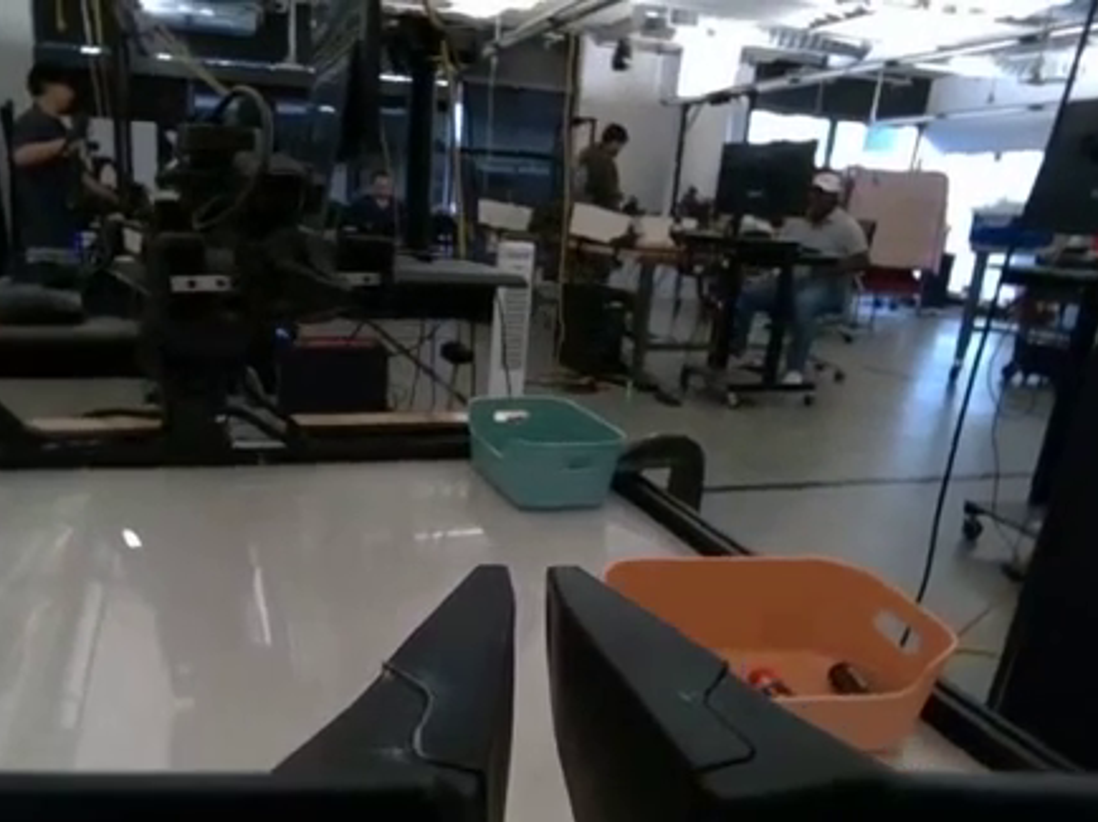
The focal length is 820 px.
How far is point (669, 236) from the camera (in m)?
4.686
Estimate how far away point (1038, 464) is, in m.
3.114
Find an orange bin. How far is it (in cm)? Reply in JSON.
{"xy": [795, 618], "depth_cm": 45.7}
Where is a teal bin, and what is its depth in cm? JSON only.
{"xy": [547, 451], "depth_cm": 65.2}
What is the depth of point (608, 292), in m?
4.698
